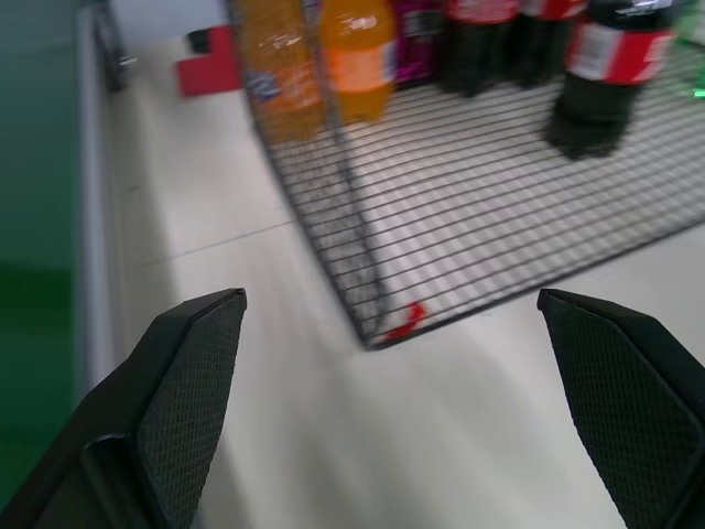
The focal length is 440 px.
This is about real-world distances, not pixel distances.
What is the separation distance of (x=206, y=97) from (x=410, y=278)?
0.306 meters

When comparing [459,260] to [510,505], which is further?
[459,260]

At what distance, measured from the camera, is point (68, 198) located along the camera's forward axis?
220 millimetres

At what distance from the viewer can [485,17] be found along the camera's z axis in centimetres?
34.6

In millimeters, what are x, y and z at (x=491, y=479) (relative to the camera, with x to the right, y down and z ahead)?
(61, 94, 190)

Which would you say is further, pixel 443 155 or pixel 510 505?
pixel 443 155

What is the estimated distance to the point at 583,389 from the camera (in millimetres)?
85

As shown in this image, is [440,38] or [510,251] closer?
[510,251]

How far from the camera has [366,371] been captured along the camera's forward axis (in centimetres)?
22.9

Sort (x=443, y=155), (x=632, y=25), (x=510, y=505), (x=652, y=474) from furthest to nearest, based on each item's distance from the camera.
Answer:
1. (x=443, y=155)
2. (x=632, y=25)
3. (x=510, y=505)
4. (x=652, y=474)

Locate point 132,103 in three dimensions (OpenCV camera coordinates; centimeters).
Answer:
(-22.2, -16.4, 43.8)

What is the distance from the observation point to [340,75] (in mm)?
351

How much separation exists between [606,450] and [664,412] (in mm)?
18

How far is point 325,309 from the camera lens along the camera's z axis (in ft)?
0.842

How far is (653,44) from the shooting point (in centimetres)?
27.5

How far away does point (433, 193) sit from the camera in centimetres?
32.8

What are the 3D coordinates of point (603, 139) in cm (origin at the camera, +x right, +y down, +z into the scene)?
(19.0, -9.6, 32.8)

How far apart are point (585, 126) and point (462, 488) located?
27.2cm

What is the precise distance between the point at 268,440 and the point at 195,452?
0.145 m

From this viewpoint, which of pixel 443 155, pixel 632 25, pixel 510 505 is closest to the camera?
pixel 510 505

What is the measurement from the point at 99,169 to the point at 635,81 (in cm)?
34.3

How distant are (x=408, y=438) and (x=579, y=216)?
0.203 meters

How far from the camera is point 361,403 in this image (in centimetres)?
21.7
